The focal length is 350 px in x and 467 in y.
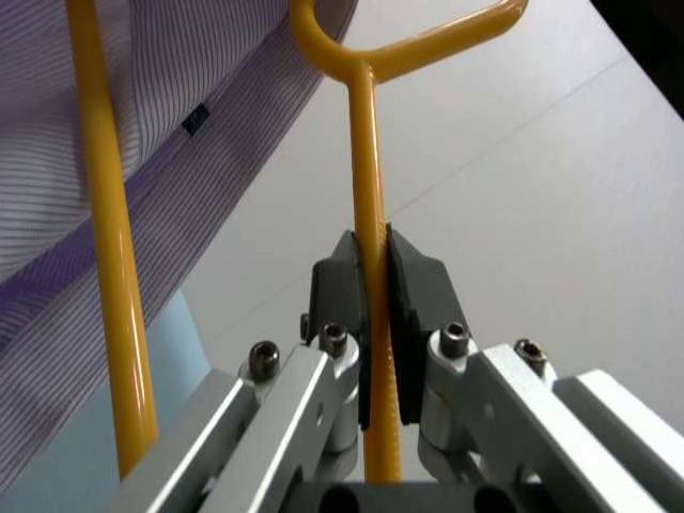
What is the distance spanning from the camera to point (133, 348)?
0.114 metres

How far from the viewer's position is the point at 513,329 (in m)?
0.645

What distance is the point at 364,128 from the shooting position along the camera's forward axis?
0.459ft

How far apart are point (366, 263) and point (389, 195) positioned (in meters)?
0.602

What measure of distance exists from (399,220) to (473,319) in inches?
7.90

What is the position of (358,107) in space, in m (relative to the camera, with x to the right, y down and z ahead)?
(0.008, -0.047, 0.143)

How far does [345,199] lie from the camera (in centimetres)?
71.3

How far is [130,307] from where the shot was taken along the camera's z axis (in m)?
0.117

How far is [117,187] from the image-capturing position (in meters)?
0.126

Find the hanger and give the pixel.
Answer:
(367,160)

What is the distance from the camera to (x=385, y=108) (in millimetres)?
770

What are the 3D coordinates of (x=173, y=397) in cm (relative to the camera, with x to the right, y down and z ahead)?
(-25.9, 16.1, 54.0)

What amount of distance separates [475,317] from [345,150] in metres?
0.365

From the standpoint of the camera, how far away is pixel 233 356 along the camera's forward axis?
1.929 feet
